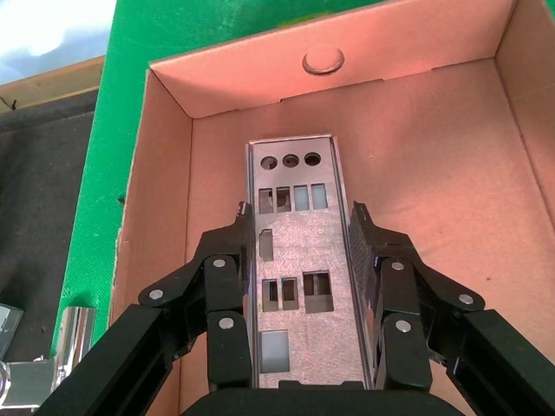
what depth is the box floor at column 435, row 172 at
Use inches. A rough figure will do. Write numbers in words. eight inches
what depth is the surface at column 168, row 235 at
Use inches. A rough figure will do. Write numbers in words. eight inches
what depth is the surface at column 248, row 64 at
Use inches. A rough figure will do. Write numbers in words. nine inches
